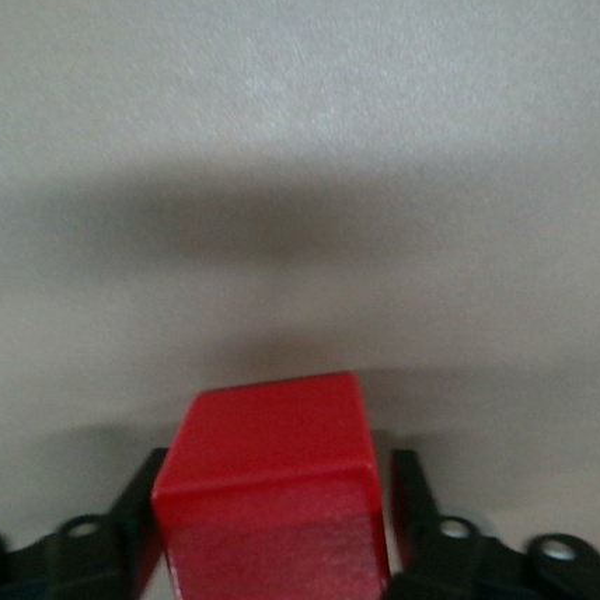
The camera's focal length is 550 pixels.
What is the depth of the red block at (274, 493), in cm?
11.9
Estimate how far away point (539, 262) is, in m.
0.155
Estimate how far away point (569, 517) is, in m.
0.173
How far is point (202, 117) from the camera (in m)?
0.145
